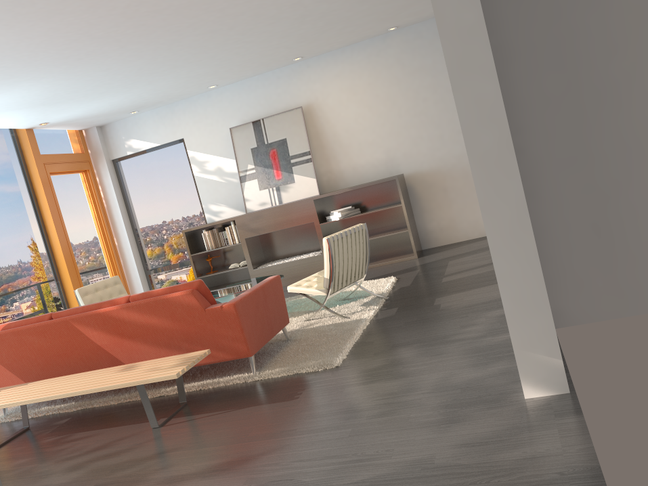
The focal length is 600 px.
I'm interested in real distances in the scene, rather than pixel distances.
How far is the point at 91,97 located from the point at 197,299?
4.52 metres

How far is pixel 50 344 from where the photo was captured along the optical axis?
4946mm

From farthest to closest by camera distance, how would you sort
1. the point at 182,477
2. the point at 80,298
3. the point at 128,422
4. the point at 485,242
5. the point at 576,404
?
the point at 485,242
the point at 80,298
the point at 128,422
the point at 182,477
the point at 576,404

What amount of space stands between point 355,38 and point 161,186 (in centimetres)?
400

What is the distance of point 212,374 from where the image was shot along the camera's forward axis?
493 centimetres

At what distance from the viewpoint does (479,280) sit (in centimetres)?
595

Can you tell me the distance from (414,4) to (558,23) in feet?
13.0

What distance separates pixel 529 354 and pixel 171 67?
585 cm

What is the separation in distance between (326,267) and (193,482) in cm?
280

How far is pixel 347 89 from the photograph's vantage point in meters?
8.76

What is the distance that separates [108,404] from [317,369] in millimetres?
1863

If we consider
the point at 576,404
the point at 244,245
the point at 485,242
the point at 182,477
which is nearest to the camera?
the point at 576,404

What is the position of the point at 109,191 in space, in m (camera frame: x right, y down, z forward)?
(-3.55, -0.86, 9.97)

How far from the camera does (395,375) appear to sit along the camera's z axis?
391 cm

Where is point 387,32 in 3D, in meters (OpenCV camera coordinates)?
(0.90, -2.98, 8.47)

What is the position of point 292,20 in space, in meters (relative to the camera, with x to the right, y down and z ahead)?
(-0.35, -2.47, 6.64)

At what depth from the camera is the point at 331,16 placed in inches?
271

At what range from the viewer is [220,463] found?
3.26 m

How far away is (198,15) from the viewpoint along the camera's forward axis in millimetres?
5657

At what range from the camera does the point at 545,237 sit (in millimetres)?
3905

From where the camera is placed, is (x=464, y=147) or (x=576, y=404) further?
(x=464, y=147)

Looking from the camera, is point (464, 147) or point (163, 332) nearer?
point (163, 332)

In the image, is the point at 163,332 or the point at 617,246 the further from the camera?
the point at 163,332
